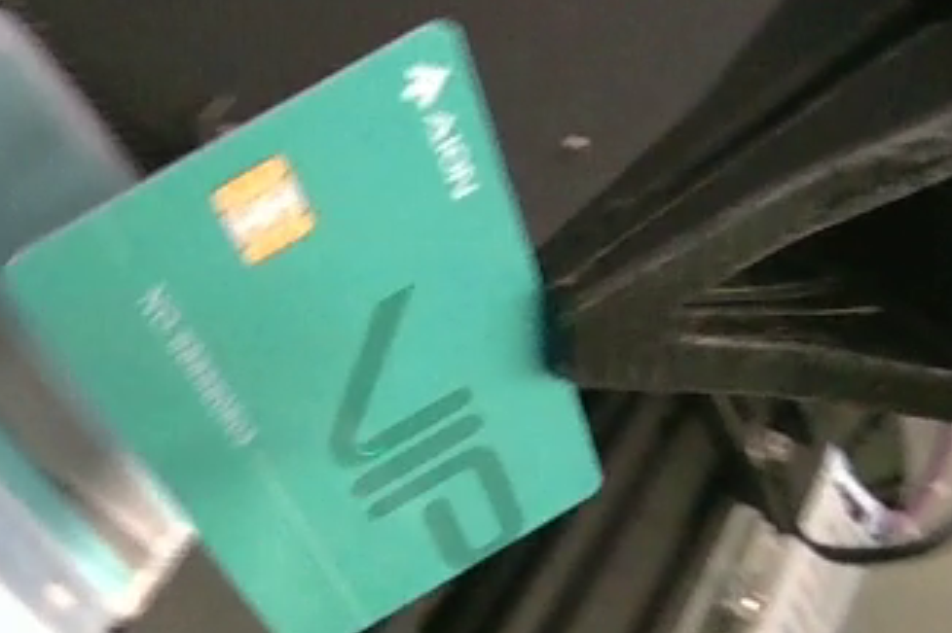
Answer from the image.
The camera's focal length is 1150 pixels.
(1) If only the left half of the picture were kept, would the teal credit card at (302,331) be cropped out?
(a) no
(b) yes
Solution: a
(2) Does dragging the teal credit card at (302,331) leftward take it away from the middle of the image?
(a) yes
(b) no
Solution: a
